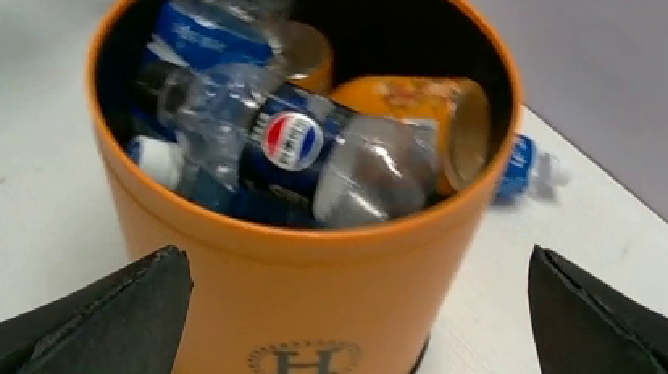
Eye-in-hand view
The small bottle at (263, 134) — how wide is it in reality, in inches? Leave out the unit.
2.0
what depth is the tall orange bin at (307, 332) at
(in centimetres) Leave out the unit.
32.6
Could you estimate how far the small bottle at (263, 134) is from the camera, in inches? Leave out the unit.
11.3
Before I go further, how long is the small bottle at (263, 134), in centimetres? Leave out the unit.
15.6
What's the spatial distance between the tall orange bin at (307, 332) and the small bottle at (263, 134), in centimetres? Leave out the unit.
10.7
